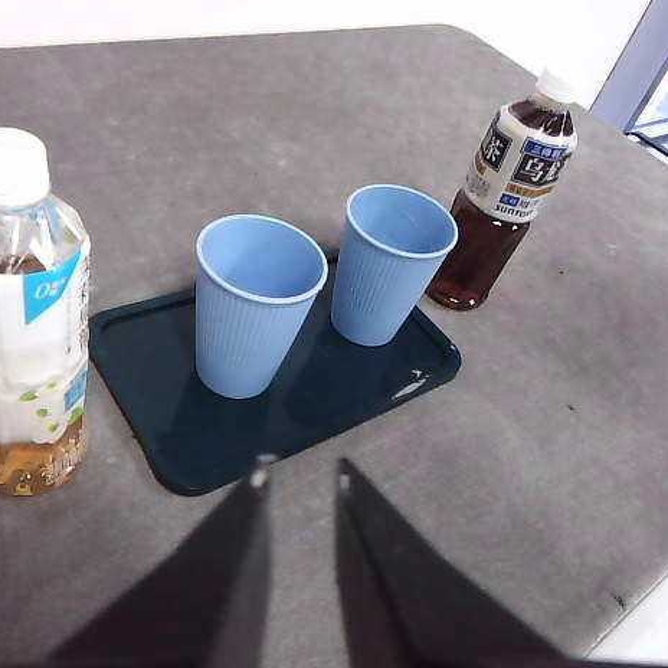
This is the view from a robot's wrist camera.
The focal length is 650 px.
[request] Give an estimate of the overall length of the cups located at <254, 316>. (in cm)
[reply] 12.0
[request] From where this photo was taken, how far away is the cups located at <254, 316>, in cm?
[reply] 39.0
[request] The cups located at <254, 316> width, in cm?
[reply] 7.3
